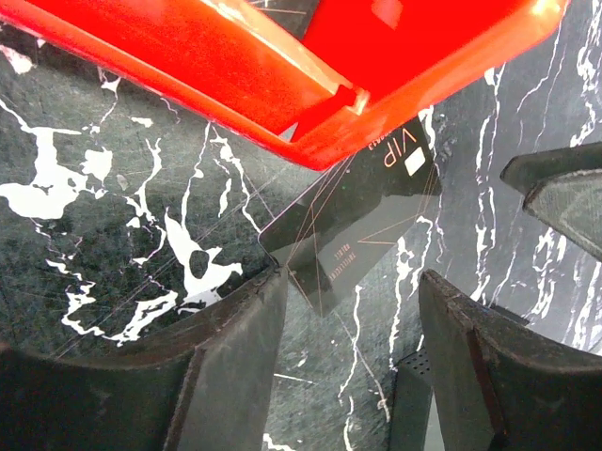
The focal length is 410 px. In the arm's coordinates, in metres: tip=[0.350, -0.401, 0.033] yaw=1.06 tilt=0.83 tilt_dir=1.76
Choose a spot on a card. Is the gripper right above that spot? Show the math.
Card: at (335, 232)
Spot straight below the gripper: (321, 260)
Offset right in the image ≈ 0.007 m
Offset up in the image ≈ 0.010 m
Image right, in the arm's axes = (cos(yaw), sin(yaw)) = (cos(1.06), sin(1.06)) = (0.489, 0.872)
Image up, in the arm's axes = (-sin(yaw), cos(yaw)) = (-0.872, 0.489)
Move = offset right * image right + offset up * image up = 0.007 * (0.489, 0.872) + 0.010 * (-0.872, 0.489) = (-0.005, 0.011) m
Target = tip + move = (0.350, -0.401) + (-0.005, 0.011) = (0.345, -0.390) m
Length of the move = sqrt((-0.005)^2 + 0.011^2) = 0.012 m
Lined up (within 0.02 m)? 0.012 < 0.02, so yes
